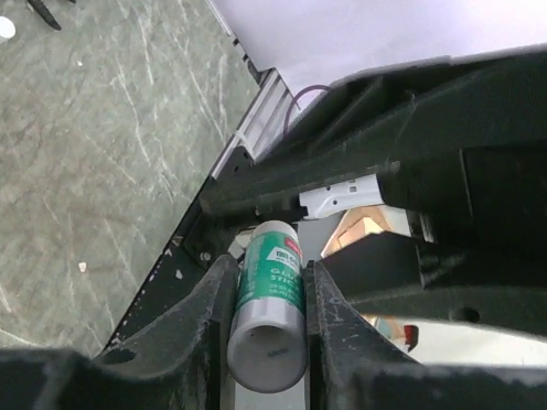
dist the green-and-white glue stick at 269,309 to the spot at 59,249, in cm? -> ~43.2 cm
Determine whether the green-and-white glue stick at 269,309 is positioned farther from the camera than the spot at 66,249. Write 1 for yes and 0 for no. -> 0
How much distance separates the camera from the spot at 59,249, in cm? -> Somewhere near 48.0 cm.
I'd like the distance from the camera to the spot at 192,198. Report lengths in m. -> Roughly 0.640 m.
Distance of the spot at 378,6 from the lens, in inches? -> The depth is 27.3 in.
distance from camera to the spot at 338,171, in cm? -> It's roughly 15.0 cm from the lens.
